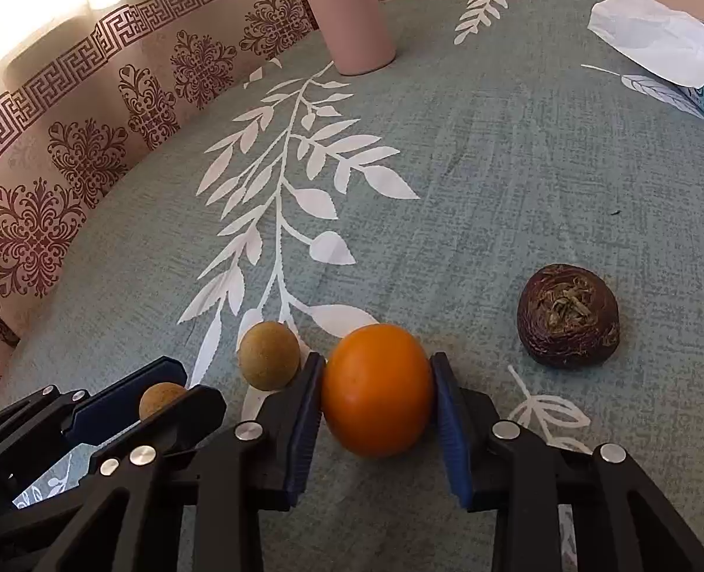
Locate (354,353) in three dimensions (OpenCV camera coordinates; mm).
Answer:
(1, 21, 109)

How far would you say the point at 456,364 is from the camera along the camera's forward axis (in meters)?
0.129

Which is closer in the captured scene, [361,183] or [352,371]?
[352,371]

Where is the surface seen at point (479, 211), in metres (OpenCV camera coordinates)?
(0.062, -0.036, 0.166)

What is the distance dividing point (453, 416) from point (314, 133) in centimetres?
23.4

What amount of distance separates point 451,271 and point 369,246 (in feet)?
0.145

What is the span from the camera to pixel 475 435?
7.8 centimetres

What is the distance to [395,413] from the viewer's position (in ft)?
0.329

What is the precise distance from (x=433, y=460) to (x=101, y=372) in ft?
0.678

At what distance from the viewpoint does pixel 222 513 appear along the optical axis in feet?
0.183

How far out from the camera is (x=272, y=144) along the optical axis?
10.69 inches

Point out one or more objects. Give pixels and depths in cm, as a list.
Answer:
- orange [378,397]: 10.1 cm

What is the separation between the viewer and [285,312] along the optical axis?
0.559ft

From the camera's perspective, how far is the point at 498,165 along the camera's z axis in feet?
0.586

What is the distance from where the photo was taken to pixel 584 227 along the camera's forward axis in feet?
0.457

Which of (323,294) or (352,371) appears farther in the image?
(323,294)

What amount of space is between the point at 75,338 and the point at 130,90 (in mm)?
282
